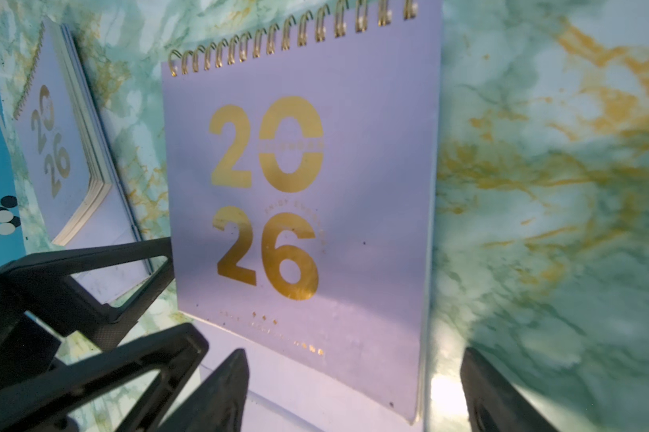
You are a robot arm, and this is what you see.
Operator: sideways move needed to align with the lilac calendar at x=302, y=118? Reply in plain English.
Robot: The off-center distance of the lilac calendar at x=302, y=118 from the gripper centerline is 1.9 cm left.
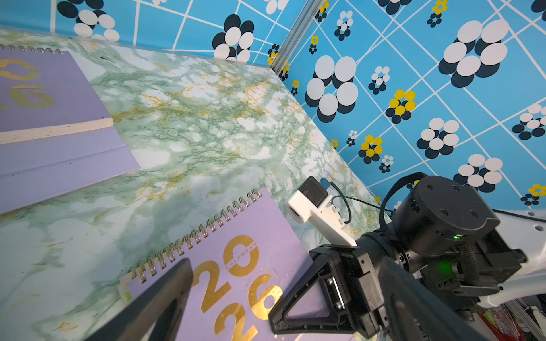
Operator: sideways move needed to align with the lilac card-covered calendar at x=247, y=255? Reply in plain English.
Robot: The off-center distance of the lilac card-covered calendar at x=247, y=255 from the gripper centerline is 3.6 cm left.
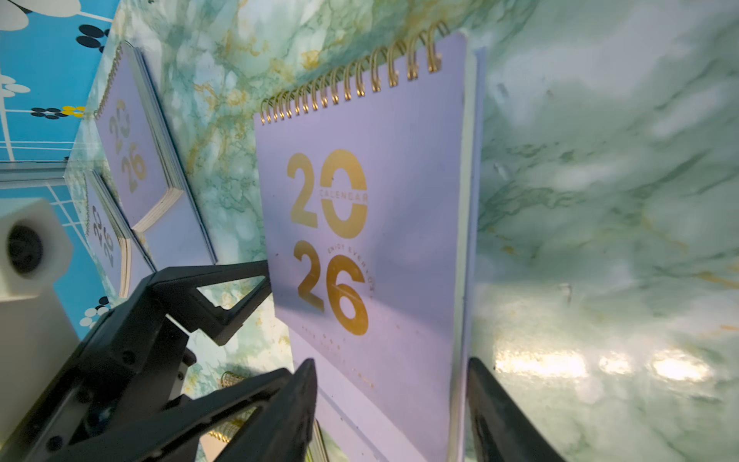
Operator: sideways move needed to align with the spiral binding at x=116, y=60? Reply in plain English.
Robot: The off-center distance of the spiral binding at x=116, y=60 from the gripper centerline is 25.6 cm left.
